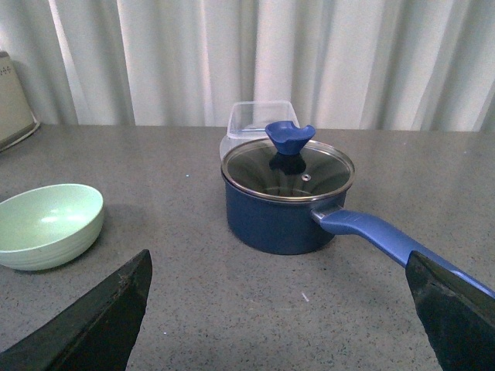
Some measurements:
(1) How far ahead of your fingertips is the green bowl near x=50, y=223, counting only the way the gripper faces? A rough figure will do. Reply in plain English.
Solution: Around 0.25 metres forward.
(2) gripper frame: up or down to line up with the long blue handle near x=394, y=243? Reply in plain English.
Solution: It's down in the gripper's frame.
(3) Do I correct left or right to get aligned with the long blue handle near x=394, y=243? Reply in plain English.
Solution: Pretty sure it's right.
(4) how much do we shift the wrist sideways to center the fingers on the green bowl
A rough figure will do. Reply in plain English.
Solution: 0.27 metres to the left, roughly.
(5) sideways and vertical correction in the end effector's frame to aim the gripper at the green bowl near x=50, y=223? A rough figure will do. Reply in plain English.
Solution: The gripper should go 0.27 metres to the left and 0.17 metres down.
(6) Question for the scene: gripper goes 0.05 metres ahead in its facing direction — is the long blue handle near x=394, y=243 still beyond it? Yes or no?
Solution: Yes.
